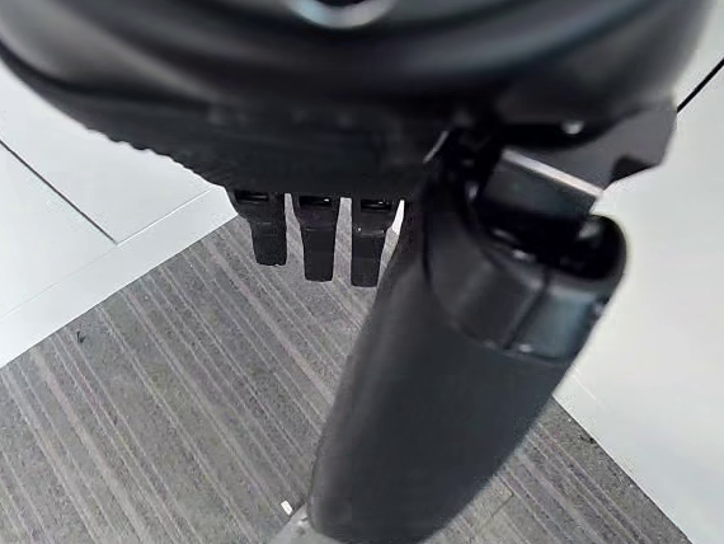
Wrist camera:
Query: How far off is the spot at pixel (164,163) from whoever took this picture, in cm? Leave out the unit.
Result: 55.1
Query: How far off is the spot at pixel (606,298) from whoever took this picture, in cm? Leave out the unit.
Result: 4.9
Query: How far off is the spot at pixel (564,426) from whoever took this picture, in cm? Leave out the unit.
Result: 59.9
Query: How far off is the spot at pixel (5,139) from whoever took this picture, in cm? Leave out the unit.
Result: 39.8
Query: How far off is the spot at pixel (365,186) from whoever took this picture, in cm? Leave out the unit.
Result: 7.3
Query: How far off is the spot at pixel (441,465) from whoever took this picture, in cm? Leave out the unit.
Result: 6.5
